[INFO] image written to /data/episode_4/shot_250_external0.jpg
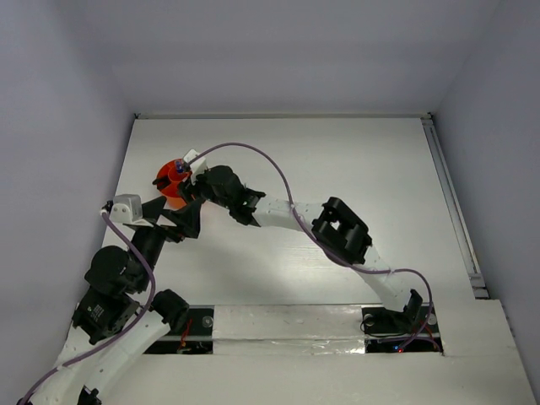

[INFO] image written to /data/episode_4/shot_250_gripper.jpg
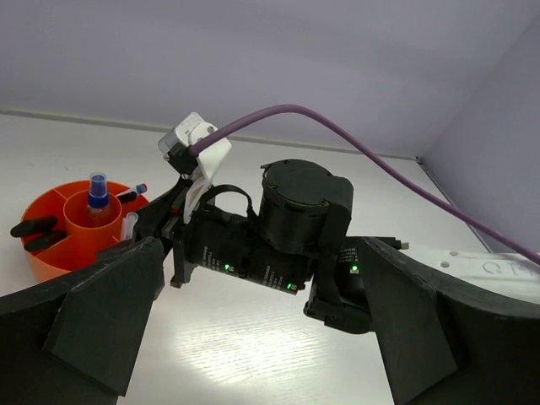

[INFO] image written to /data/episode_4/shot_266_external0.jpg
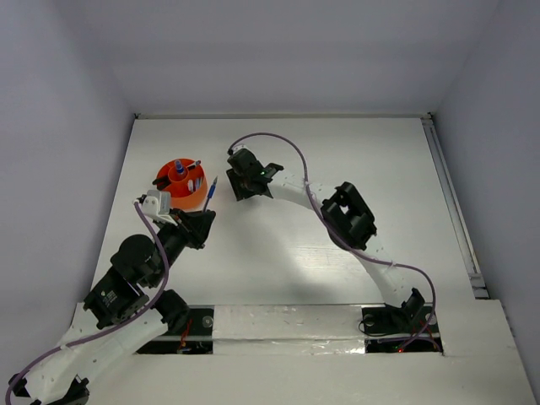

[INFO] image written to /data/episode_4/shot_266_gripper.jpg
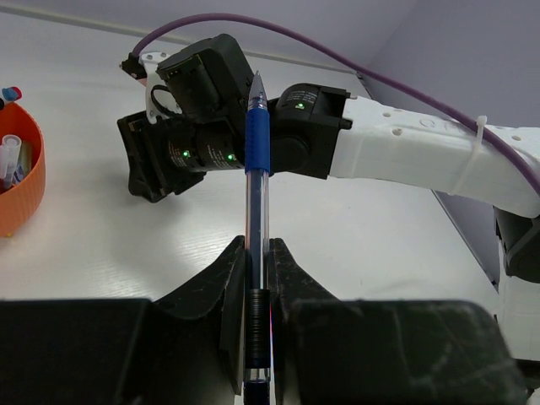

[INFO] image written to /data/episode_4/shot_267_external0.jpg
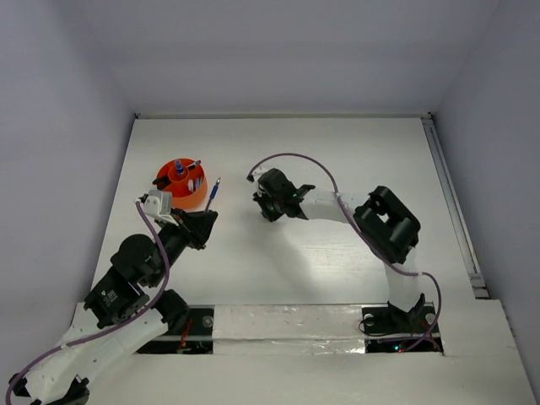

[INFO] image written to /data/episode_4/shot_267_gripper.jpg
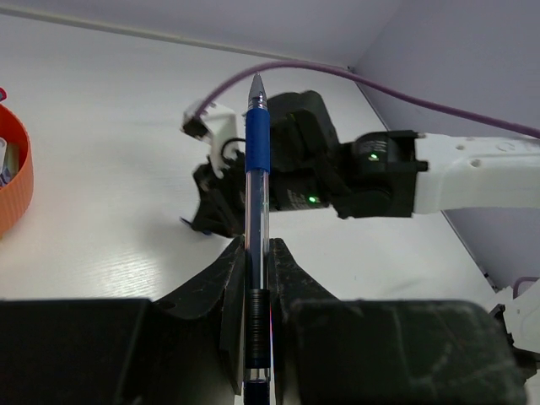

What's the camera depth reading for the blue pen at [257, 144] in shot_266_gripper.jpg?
13.5 cm
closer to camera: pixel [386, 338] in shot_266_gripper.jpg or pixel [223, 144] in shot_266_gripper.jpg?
pixel [386, 338] in shot_266_gripper.jpg
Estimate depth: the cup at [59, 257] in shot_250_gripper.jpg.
36.5 cm
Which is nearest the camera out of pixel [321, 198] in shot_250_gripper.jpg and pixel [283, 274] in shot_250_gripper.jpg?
pixel [321, 198] in shot_250_gripper.jpg
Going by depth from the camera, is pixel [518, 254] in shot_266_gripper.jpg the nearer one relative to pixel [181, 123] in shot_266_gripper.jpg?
yes
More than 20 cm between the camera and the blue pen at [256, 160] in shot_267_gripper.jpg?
no
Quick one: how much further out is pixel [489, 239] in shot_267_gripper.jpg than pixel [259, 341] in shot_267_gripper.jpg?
71.9 cm
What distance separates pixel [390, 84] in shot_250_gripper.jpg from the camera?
83.2 cm
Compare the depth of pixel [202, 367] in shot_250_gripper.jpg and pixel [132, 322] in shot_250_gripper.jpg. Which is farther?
pixel [202, 367] in shot_250_gripper.jpg
